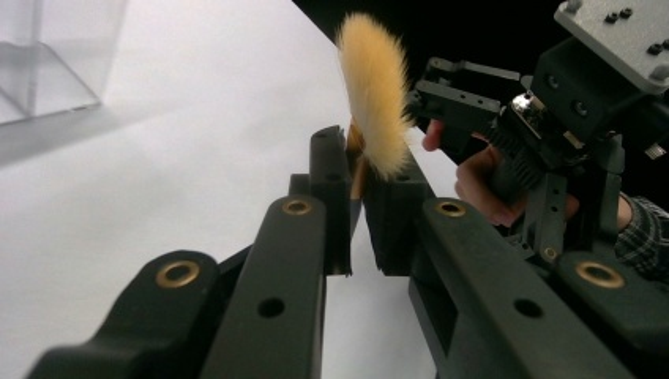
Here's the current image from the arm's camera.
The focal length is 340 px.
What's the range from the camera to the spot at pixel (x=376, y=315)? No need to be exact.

25 cm

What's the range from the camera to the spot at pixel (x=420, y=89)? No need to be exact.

20 cm

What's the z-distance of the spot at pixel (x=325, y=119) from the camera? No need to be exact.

38 cm

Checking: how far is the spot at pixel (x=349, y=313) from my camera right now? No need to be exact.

24 cm

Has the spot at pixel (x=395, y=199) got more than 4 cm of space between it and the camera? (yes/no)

yes

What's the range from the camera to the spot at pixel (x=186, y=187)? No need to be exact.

22 cm

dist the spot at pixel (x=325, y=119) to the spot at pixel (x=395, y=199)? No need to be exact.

30 cm

